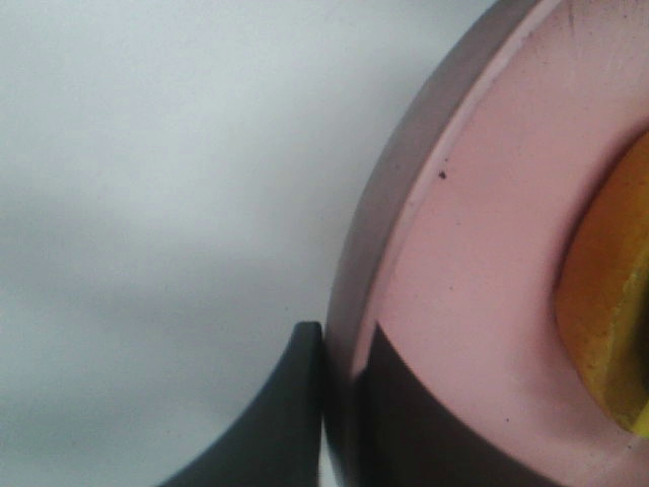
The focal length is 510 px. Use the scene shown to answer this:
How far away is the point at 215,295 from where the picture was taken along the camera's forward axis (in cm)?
21.7

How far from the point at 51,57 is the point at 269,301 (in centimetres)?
12.7

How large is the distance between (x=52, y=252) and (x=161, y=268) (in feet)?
0.127

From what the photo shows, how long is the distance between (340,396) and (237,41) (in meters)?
0.148

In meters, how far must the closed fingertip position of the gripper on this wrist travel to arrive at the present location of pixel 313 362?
0.027

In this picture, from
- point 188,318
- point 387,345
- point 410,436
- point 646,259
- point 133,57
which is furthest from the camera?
point 188,318

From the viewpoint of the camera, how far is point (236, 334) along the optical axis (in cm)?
22.7

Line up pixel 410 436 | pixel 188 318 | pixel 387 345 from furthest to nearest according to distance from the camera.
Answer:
pixel 188 318 > pixel 387 345 > pixel 410 436

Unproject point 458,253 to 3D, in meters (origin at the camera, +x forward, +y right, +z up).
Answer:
(0.119, 0.031, -0.007)

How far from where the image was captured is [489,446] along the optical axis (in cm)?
7.1

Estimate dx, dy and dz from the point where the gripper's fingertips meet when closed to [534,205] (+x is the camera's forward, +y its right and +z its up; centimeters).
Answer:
(0.6, 5.2, 3.6)

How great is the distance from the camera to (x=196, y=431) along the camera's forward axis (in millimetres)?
230

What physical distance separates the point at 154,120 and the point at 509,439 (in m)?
0.158

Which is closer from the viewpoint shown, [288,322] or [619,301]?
[619,301]

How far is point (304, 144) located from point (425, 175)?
145 millimetres

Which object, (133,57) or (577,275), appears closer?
(577,275)

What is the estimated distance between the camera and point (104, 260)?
7.59 inches

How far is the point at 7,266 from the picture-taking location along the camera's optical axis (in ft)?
0.588

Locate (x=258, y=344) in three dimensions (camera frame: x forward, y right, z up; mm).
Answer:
(233, -31, -55)

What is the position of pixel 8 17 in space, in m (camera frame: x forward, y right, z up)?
(0.162, -0.100, 0.066)

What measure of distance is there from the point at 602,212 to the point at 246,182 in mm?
132

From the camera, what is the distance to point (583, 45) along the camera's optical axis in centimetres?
11.0

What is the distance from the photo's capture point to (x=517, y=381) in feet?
0.454

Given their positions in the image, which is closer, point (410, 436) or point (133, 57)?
point (410, 436)

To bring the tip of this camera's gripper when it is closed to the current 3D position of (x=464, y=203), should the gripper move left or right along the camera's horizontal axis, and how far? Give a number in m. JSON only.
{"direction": "right", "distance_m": 0.032}

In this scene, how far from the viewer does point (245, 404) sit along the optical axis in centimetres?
23.8

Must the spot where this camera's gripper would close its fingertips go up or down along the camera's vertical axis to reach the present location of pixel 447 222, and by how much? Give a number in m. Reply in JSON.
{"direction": "up", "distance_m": 0.032}
